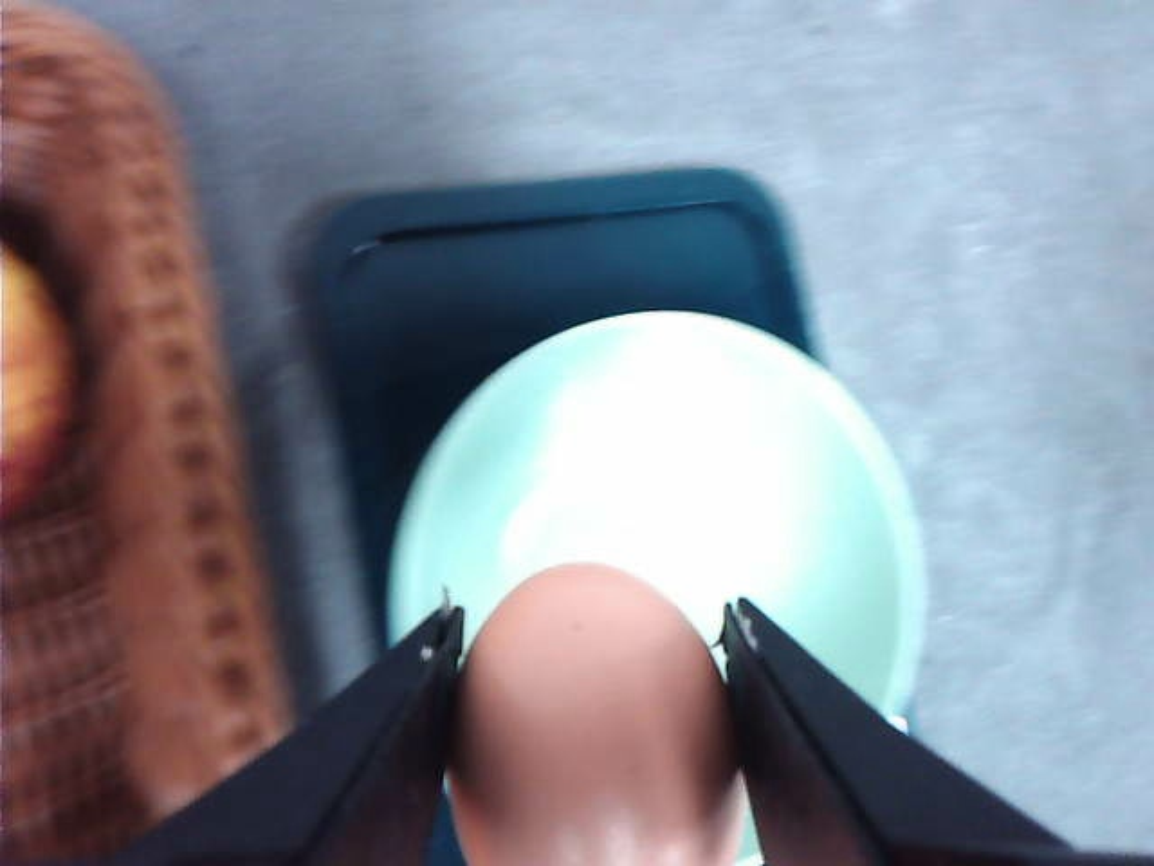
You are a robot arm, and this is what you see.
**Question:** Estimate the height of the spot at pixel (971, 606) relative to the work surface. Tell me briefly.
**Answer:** It's 0 inches up.

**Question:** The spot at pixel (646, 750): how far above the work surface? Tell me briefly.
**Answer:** Its height is 6 inches.

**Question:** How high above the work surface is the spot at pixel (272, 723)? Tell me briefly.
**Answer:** Its height is 2 inches.

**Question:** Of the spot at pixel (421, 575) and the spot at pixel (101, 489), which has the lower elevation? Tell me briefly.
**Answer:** It's the spot at pixel (101, 489).

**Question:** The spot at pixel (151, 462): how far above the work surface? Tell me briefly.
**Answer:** It's 2 inches up.

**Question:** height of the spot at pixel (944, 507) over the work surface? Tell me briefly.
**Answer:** Its height is 0 inches.

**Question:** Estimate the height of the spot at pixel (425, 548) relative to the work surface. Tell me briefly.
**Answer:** It's 2 inches up.

